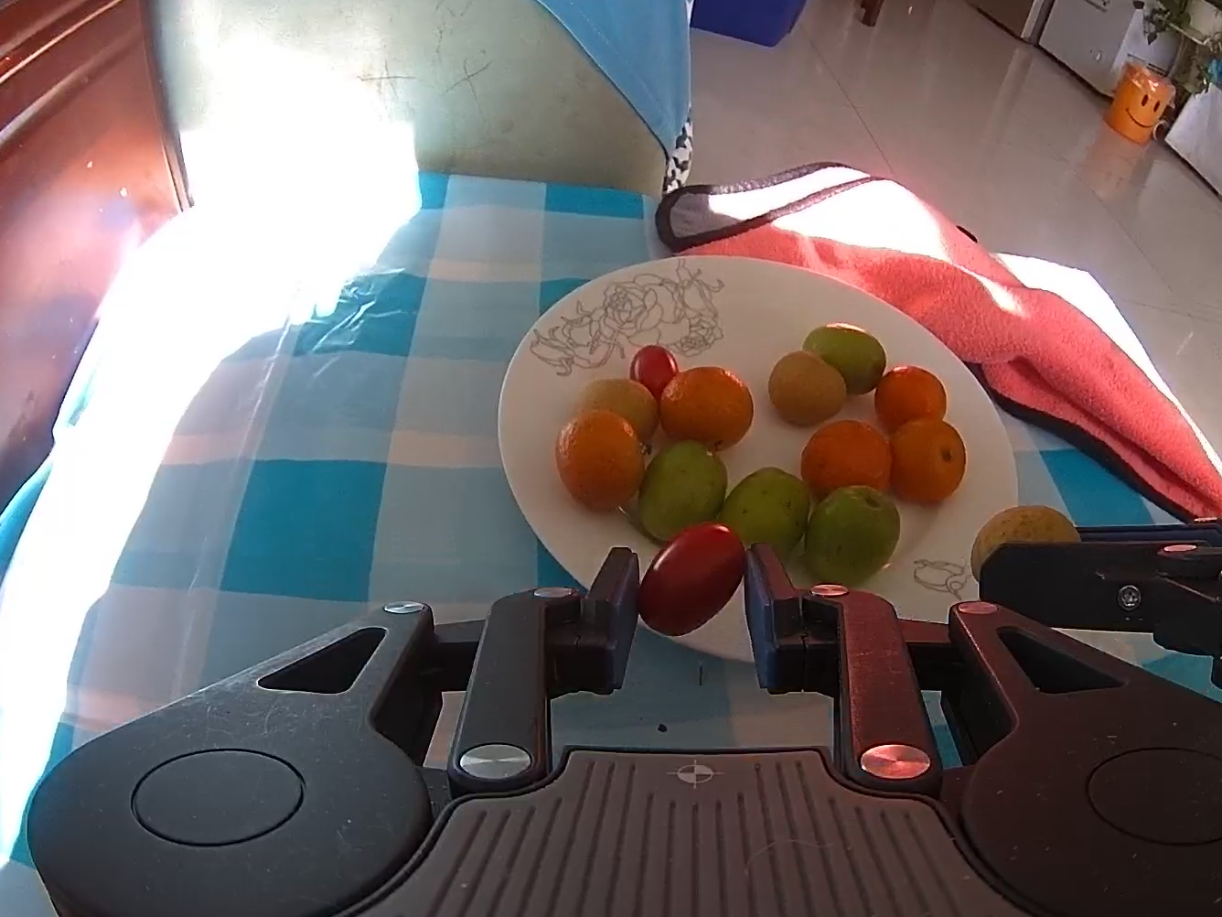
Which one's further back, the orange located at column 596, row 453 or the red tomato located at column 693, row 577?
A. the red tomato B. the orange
B. the orange

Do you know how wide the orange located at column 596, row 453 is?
2.7 centimeters

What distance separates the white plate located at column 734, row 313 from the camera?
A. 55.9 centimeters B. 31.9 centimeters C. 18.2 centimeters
B. 31.9 centimeters

